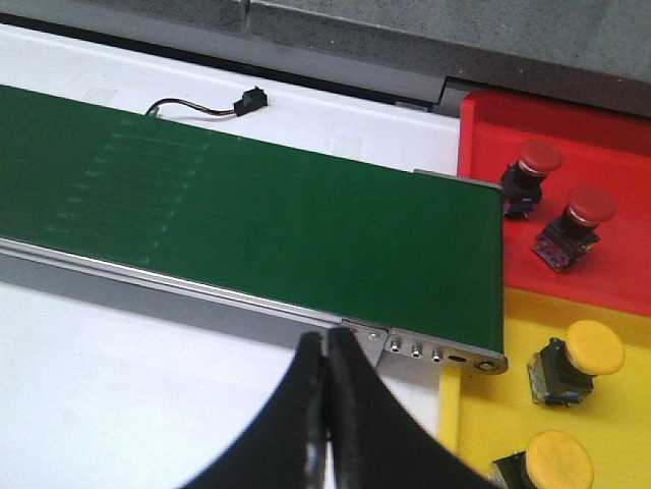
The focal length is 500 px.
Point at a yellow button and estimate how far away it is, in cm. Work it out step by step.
Location: (559, 464)
Endpoints: (526, 459), (590, 459)
Size in the image = 590 - 526 = 64 px
Physical size ≈ 3.7 cm
Distance = focal length × physical size / size in the image = 500 × 3.7 / 64 = 28.9 cm
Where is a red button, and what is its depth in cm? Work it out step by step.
Location: (541, 157)
Endpoints: (520, 156), (561, 156)
Size in the image = 561 - 520 = 41 px
Physical size ≈ 3.6 cm
Distance = focal length × physical size / size in the image = 500 × 3.6 / 41 = 43.9 cm
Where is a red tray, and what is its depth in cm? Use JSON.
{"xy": [604, 145], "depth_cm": 56.0}
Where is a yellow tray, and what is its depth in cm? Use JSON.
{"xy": [486, 422], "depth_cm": 37.4}
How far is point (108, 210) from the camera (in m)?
0.379
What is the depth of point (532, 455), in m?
0.289
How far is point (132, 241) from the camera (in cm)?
36.3
